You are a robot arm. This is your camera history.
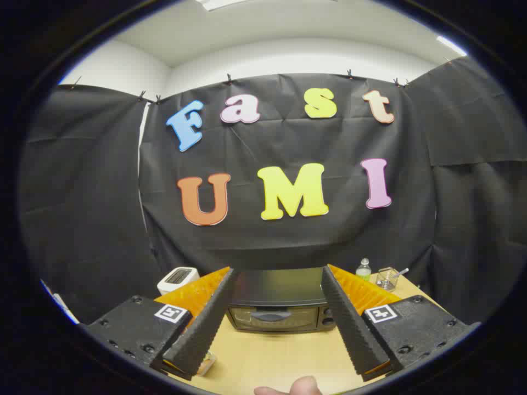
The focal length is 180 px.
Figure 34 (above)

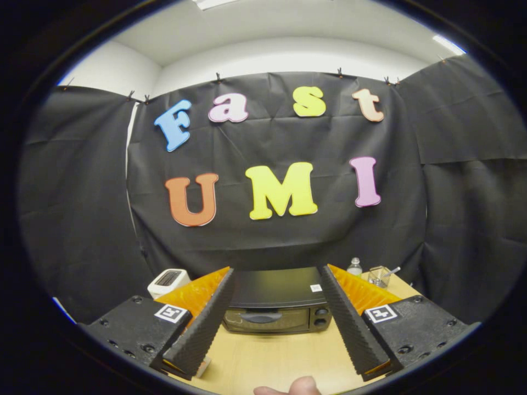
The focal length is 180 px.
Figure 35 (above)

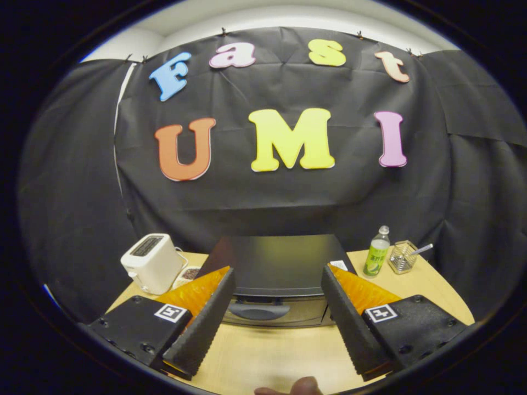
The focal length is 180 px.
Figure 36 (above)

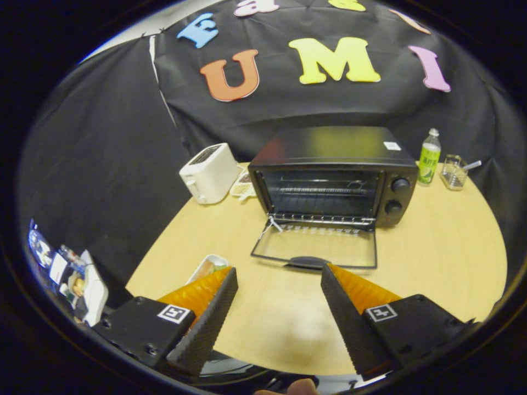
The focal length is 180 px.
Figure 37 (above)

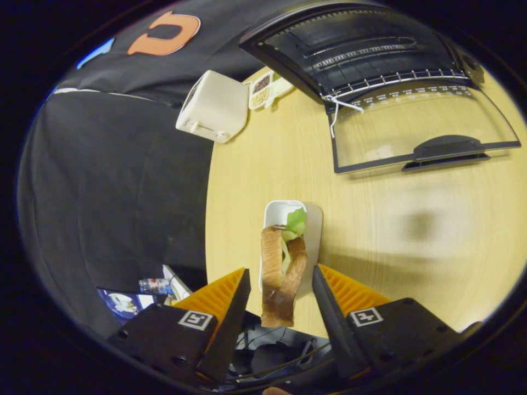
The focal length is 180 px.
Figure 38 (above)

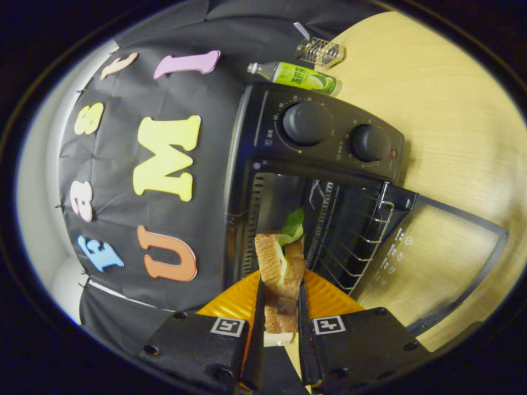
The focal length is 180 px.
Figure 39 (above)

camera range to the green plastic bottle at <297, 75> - 27.1 centimeters.
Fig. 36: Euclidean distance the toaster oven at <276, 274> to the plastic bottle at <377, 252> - 31.7 centimeters.
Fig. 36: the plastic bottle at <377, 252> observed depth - 40.9 centimeters.
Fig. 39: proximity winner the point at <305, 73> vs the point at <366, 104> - The point at <366, 104>.
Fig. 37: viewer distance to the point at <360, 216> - 36.6 centimeters.
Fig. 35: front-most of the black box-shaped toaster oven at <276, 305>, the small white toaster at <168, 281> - The black box-shaped toaster oven.
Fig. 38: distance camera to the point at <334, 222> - 22.7 centimeters.
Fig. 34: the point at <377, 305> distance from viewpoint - 6.5 centimeters.
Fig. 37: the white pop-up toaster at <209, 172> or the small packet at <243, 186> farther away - The small packet.
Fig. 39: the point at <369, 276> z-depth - 19.0 centimeters.
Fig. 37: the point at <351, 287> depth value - 9.4 centimeters.
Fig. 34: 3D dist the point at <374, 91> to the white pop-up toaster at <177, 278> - 166.6 centimeters.
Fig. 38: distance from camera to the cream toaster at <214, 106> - 33.5 centimeters.
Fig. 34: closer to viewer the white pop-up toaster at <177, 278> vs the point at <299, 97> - The white pop-up toaster at <177, 278>.
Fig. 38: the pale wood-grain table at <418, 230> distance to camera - 13.9 centimeters.
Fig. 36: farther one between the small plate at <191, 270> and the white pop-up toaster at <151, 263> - The small plate.
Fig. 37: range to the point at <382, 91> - 46.0 centimeters.
